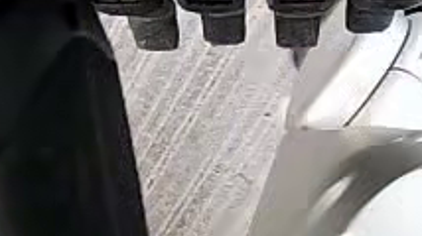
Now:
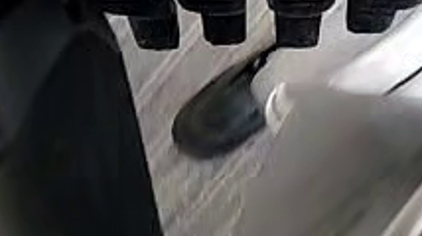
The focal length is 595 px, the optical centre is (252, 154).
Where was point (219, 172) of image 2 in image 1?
hidden
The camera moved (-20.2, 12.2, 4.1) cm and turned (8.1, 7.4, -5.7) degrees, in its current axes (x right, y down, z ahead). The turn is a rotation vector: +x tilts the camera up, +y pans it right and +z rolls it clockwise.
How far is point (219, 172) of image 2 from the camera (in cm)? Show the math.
Match in image 1: hidden, so can't triangulate
Depth ≈ 59.0 cm
